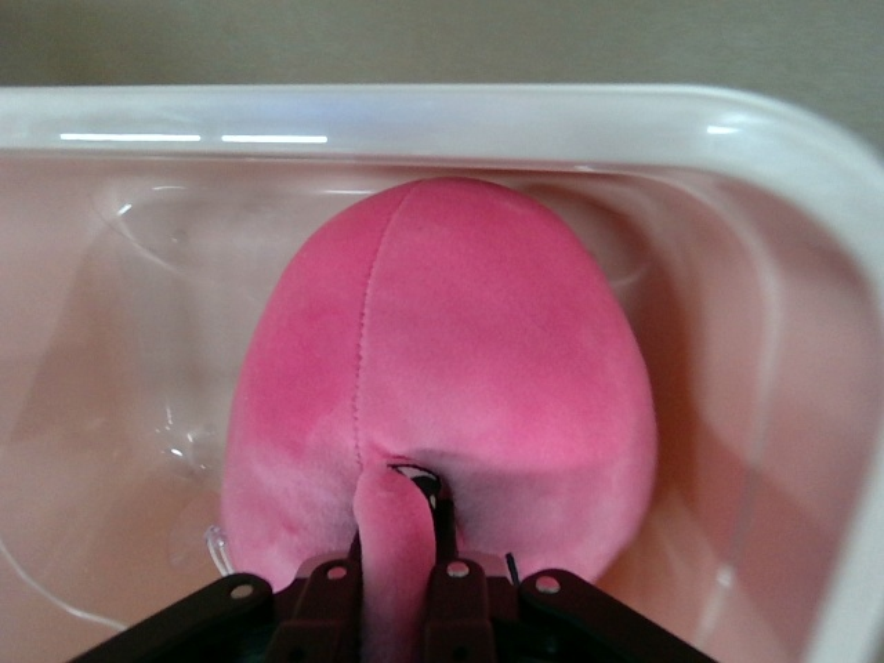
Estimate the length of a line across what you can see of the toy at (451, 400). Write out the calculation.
Physical size ≈ 14.5 cm
Opposite edges: (223, 502), (627, 323)
Size in the image = sqrt((627 - 223)^2 + (502 - 323)^2) = 442 px
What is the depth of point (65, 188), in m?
0.243
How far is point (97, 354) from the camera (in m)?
0.274
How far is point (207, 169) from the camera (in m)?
0.247
